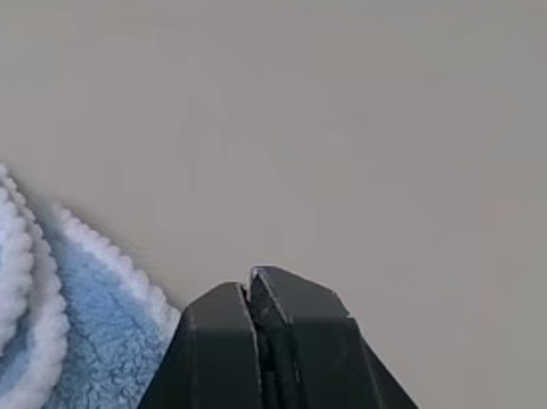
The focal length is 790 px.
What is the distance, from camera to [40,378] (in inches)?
6.33

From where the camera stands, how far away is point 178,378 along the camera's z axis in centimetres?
7.3

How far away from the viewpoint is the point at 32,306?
17.6 cm

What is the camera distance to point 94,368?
0.170 metres

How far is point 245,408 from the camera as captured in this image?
6.7cm

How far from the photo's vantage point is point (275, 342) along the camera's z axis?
7.6cm

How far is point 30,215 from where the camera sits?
0.195 m
